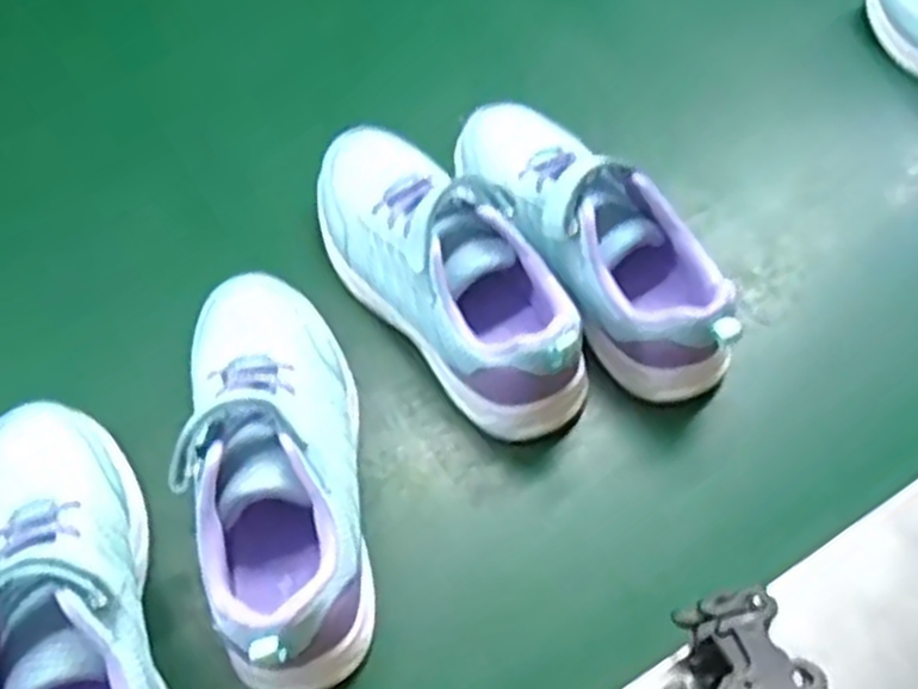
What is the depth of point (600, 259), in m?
0.528
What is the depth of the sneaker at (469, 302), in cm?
54.9
